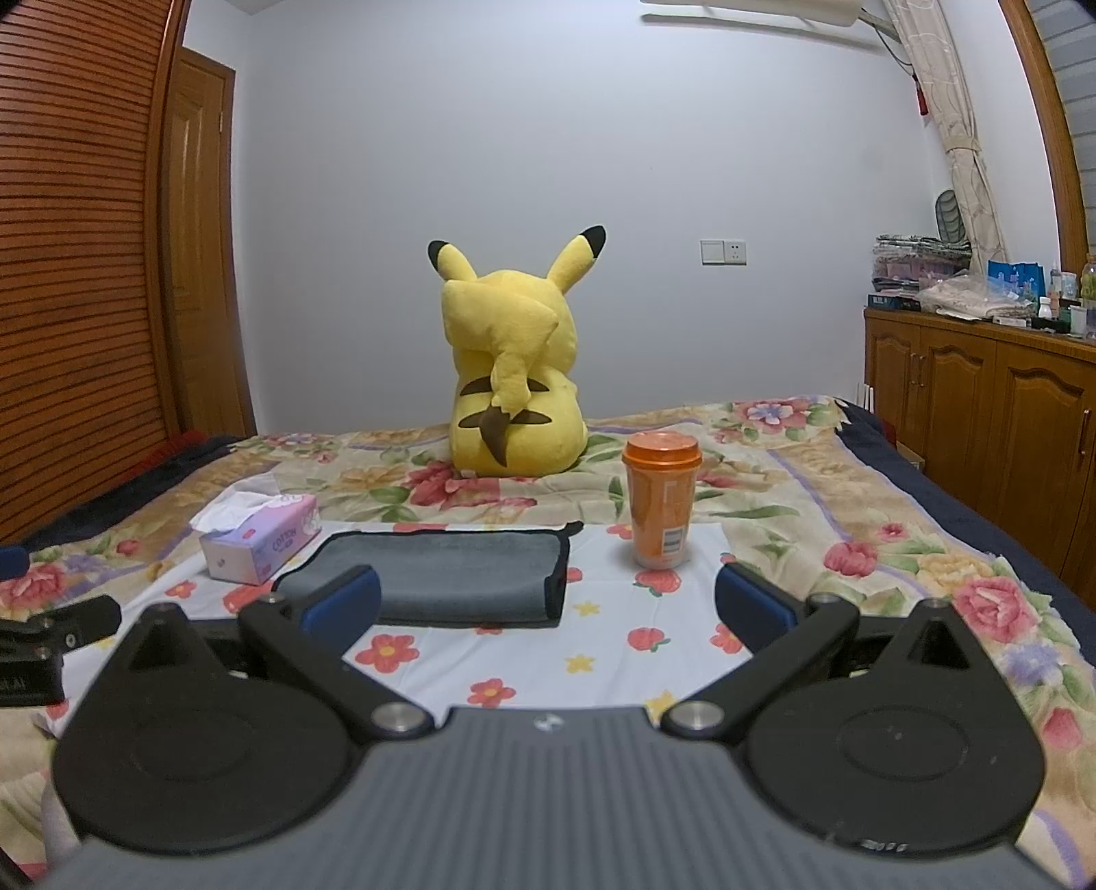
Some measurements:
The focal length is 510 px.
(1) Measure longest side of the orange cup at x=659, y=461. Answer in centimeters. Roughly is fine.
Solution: 14 cm
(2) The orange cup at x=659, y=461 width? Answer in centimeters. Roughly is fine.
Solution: 7 cm
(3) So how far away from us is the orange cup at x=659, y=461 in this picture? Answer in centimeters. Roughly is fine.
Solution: 49 cm
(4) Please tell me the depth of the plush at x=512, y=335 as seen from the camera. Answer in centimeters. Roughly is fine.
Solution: 79 cm
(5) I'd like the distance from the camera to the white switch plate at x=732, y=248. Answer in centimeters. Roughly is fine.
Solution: 167 cm
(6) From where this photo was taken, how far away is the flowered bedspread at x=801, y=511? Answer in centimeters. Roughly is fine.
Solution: 65 cm
